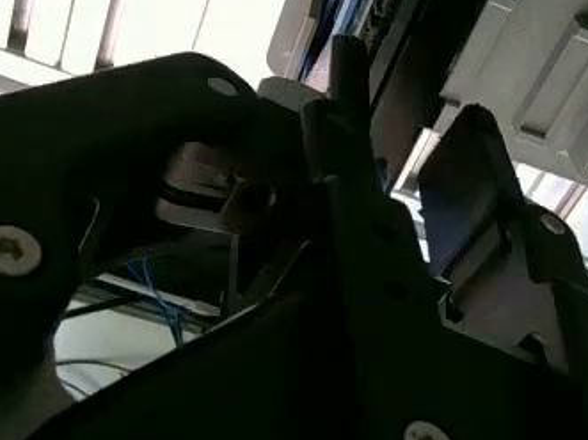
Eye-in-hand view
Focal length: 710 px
Pixel (427, 371) — depth?
Options: 4 cm | 7 cm
Answer:
7 cm
Pixel (43, 50) is how far from pixel (535, 185)?
Options: 25 cm | 13 cm | 46 cm
Answer:
25 cm
What's the range from the camera to pixel (535, 185)?
Options: 7 cm | 12 cm | 20 cm | 35 cm
Answer:
35 cm
